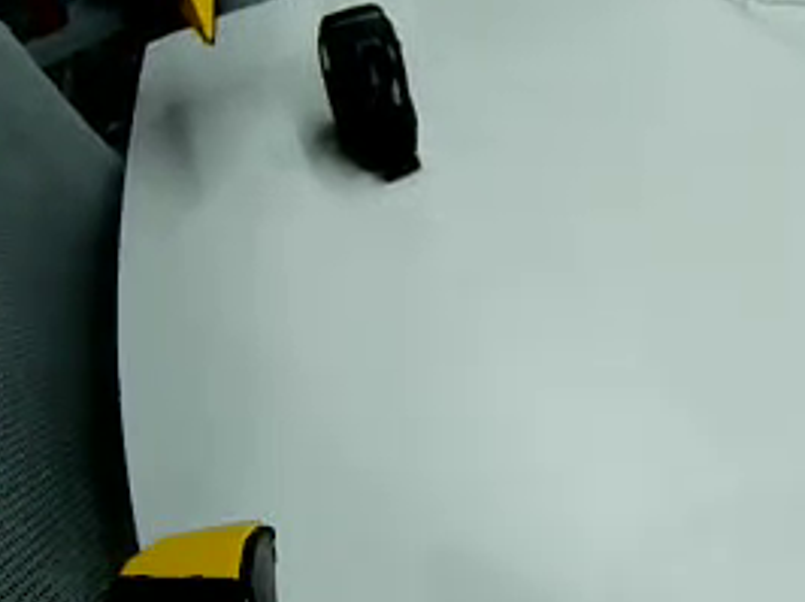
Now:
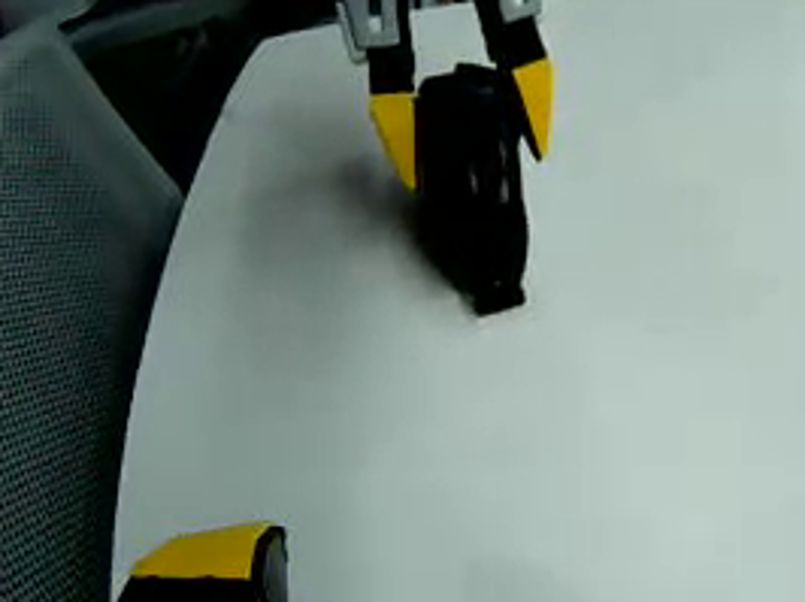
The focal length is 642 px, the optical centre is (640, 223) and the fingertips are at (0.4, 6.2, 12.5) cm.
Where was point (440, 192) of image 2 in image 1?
[348, 105]
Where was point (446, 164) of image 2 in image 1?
[352, 76]
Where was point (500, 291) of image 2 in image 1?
[401, 172]
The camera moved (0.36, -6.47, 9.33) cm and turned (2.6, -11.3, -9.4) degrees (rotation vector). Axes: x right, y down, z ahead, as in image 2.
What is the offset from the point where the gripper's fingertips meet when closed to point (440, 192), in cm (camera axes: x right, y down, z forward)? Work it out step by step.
Match in image 1: (348, 105)
Lens distortion: too large to triangulate
Estimated depth ≈ 27.7 cm
Right of the camera ≈ -9.0 cm
Down from the camera ≈ -1.4 cm
From the fingertips = (right, down, depth) - fingertips = (-9.0, -1.4, 27.7) - (0.4, 6.2, 12.5) = (-9.4, -7.6, 15.2) cm
Between the fingers? no
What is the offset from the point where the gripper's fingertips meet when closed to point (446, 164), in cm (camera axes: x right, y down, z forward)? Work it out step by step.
Match in image 1: (352, 76)
Lens distortion: too large to triangulate
Estimated depth ≈ 27.2 cm
Right of the camera ≈ -8.5 cm
Down from the camera ≈ -2.6 cm
From the fingertips = (right, down, depth) - fingertips = (-8.5, -2.6, 27.2) - (0.4, 6.2, 12.5) = (-8.9, -8.8, 14.7) cm
Between the fingers? no
